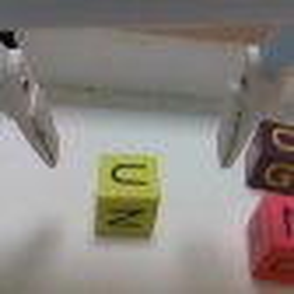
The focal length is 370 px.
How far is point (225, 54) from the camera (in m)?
0.304
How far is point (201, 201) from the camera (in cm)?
24.9
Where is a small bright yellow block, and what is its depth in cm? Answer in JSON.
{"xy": [127, 194], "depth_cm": 20.0}
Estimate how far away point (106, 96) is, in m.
0.317
